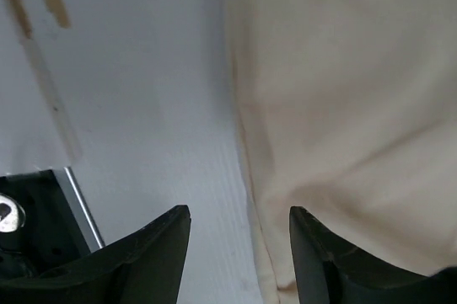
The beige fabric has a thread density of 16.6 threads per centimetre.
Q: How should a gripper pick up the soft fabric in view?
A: Gently pinch a fold or edge.
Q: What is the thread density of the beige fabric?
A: The beige fabric has a thread density of 16.6 threads per centimetre.
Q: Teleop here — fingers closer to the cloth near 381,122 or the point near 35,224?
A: the cloth
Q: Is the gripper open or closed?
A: The gripper is open.
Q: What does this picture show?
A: A dim close-up of a pale surface with a beige cloth lying over its right side, a dark area with a round white object at the left edge, and two black gripper fingers at the bottom.
